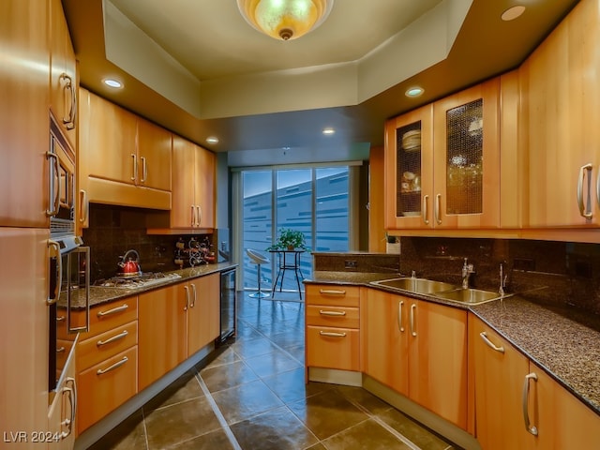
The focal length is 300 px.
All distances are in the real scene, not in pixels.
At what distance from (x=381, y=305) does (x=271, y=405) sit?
3.68 ft

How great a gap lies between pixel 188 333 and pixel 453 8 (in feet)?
9.82

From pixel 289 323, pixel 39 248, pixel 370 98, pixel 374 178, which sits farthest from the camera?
pixel 289 323

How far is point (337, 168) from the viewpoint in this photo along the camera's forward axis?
237 inches

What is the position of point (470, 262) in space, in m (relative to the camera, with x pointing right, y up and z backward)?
(1.32, -0.29, -2.32)

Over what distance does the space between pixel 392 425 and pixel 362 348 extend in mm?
538

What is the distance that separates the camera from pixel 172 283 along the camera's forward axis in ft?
8.18

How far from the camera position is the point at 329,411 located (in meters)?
2.18

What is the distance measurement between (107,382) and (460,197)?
258cm

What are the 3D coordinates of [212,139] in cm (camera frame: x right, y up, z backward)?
(-93, 91, -318)

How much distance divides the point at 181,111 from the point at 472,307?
2480 millimetres

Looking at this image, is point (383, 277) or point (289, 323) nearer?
point (383, 277)

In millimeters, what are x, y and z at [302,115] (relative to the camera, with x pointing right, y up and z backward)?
(20, 917, -2516)

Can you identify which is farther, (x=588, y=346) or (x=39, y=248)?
(x=588, y=346)

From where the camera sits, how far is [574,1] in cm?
123

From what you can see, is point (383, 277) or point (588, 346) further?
point (383, 277)

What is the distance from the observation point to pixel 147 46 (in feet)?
6.47

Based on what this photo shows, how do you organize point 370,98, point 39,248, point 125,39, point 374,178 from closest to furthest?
point 39,248
point 125,39
point 370,98
point 374,178

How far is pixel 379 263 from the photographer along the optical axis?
295 centimetres

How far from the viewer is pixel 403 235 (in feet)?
8.39

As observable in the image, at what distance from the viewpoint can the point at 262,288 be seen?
6492 millimetres

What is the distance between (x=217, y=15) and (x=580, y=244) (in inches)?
95.1

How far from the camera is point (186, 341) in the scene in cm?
266
